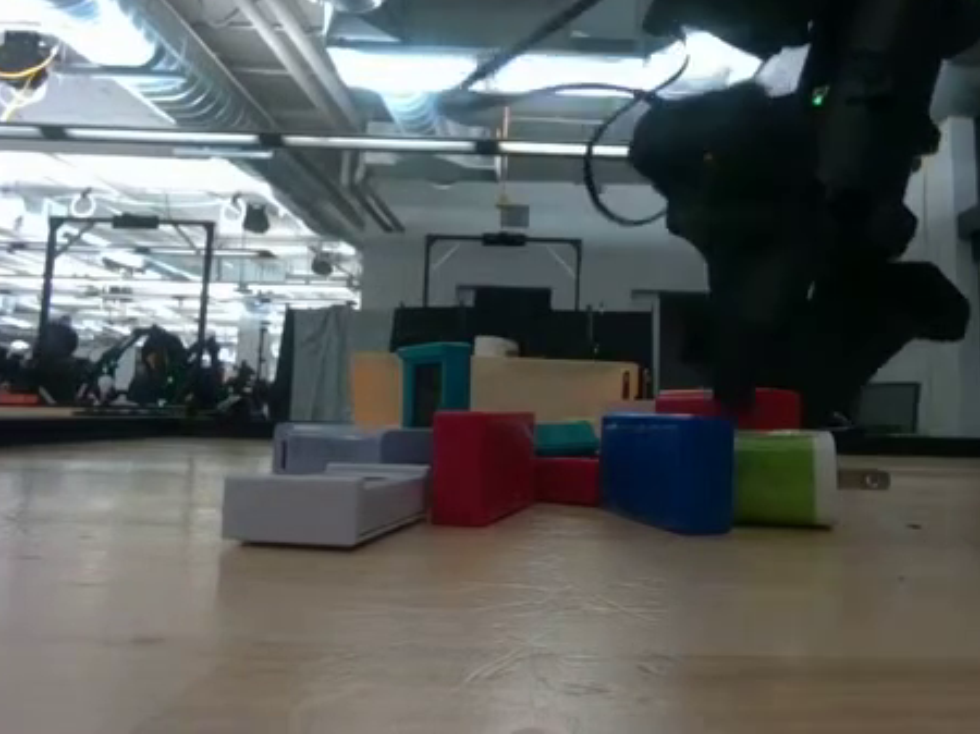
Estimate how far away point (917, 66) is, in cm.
28.9
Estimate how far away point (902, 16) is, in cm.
29.1
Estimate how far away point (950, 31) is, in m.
0.302
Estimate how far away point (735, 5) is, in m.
0.294
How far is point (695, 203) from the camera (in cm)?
33.4
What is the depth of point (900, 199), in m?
0.287
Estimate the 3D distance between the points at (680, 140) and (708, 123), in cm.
1.2
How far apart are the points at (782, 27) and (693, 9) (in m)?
0.038
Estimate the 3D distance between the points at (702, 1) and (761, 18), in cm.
2.6
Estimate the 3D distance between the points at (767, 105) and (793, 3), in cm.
9.3
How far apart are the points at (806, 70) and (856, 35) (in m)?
0.024
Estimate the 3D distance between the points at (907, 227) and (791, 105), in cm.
7.3
